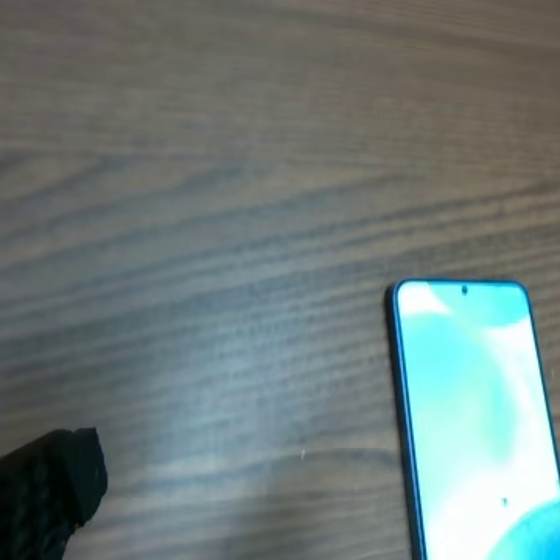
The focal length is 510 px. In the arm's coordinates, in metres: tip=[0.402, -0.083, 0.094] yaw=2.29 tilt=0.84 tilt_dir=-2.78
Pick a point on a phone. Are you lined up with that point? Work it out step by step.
Phone: at (479, 453)
Spot straight below the gripper: (227, 452)
Offset right in the image ≈ 0.106 m
Offset up in the image ≈ 0.001 m
Image right, in the arm's axes = (cos(yaw), sin(yaw)) = (cos(2.29), sin(2.29)) = (-0.659, 0.752)
Image up, in the arm's axes = (-sin(yaw), cos(yaw)) = (-0.752, -0.659)
Move = offset right · image right + offset up · image up = 0.106 · (-0.659, 0.752) + 0.001 · (-0.752, -0.659) = (-0.071, 0.079) m
Target = tip + move = (0.402, -0.083) + (-0.071, 0.079) = (0.331, -0.004) m
Length of the move = √((-0.071)² + 0.079²) = 0.106 m
Lined up (within 0.02 m)? 0.106 ≥ 0.02, so no
